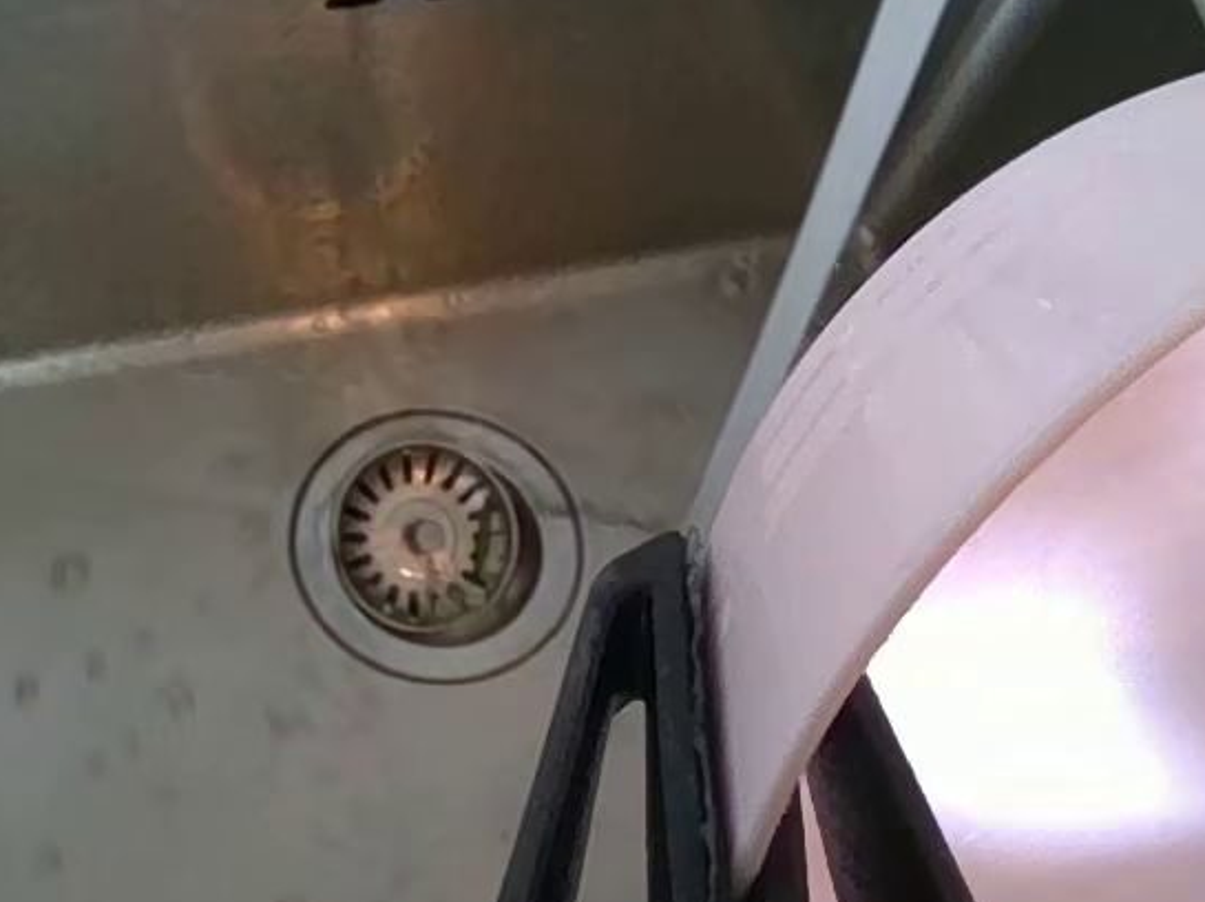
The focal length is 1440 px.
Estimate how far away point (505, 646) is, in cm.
57.2
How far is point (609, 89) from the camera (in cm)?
52.2
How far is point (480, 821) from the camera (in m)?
0.546
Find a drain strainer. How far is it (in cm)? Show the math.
Position in the image: (438, 531)
Opposite edges: (292, 547), (580, 547)
Span in pixels = 580 - 292 = 288 px
True span ≈ 11.6 cm
Depth = focal length * true span / span in pixels = 1440 * 11.6 / 288 = 58.0 cm
